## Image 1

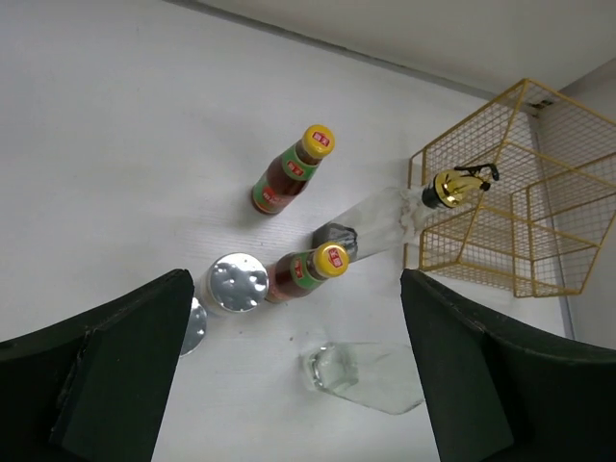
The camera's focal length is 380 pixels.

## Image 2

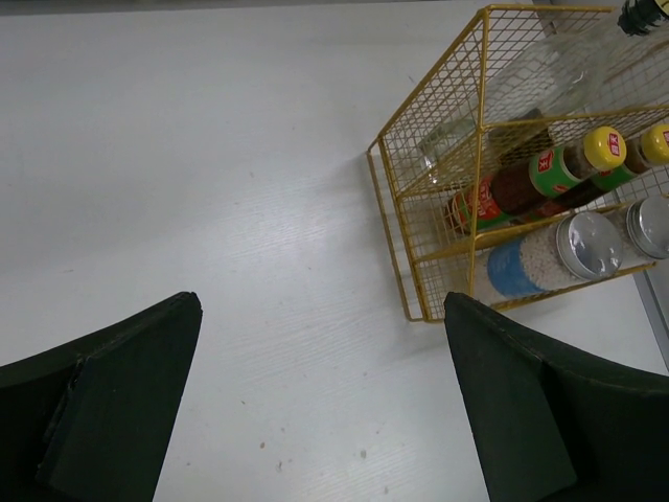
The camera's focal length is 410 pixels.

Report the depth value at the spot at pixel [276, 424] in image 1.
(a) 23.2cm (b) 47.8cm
b
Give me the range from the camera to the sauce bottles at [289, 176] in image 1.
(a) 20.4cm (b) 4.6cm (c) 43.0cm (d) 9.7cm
c
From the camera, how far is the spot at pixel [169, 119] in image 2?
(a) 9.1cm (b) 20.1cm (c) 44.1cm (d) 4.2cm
c
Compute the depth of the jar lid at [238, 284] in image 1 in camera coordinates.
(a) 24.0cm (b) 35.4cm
b
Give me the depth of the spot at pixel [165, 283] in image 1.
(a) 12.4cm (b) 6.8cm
a
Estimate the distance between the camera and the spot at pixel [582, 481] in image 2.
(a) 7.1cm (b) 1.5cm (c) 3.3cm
a
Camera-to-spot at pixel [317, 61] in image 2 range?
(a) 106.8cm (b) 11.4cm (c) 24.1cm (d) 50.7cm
d
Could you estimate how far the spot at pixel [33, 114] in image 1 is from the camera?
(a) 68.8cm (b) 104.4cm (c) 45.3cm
c
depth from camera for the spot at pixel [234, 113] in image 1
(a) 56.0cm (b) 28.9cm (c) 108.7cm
a
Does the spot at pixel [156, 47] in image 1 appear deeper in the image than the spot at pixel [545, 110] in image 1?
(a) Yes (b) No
b
